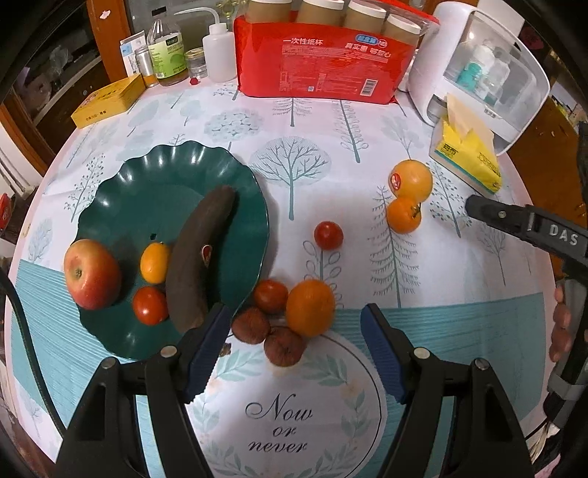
The small orange fruit lies at roughly 6.6 in from the camera.
The estimated depth of the blackened banana from the camera is 6.9 in.
The breadth of the lone tomato is about 1.1 in.
The dark green scalloped plate sits 8.3 in from the camera.
